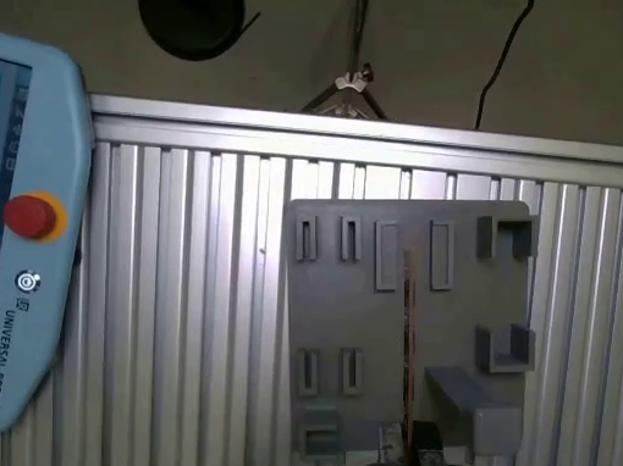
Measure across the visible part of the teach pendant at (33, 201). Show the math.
Actual span ≈ 25.7 cm
Opposite edges: (33, 42), (33, 393)
Span in pixels = 393 − 42 = 351 px
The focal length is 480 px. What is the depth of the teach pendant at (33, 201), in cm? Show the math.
Depth = focal length × actual span ÷ span in pixels = 480 × 25.7 ÷ 351 = 35.1 cm
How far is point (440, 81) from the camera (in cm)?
117.2
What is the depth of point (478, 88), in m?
1.185
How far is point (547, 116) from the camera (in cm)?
122.6
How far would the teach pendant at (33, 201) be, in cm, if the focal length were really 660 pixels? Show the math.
Depth = focal length × actual span ÷ span in pixels = 660 × 25.7 ÷ 351 = 48.3 cm
